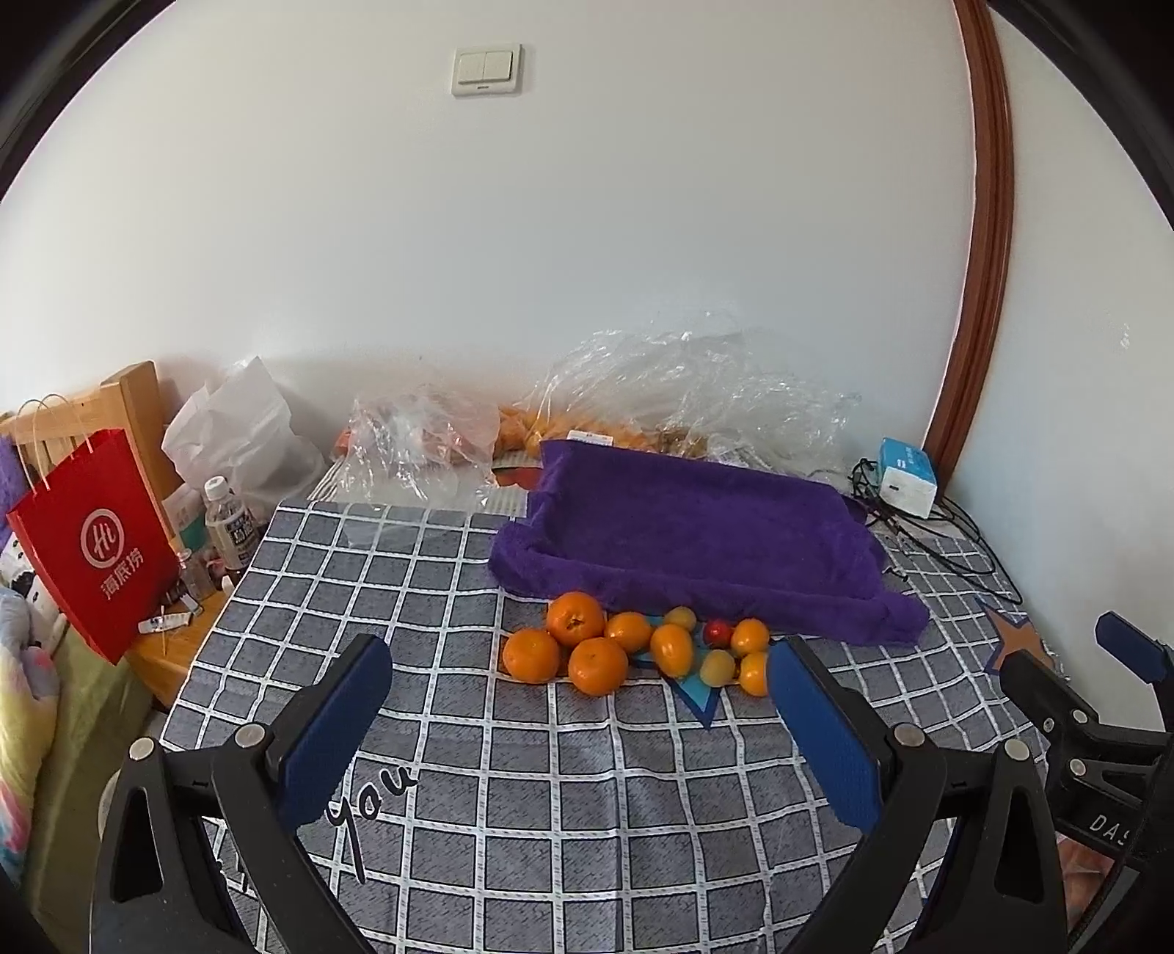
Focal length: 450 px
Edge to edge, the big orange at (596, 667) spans 39 mm.
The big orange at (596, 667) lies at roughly 281 mm from the camera.
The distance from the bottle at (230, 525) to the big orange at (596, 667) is 450 mm.
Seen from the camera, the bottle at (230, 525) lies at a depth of 414 mm.
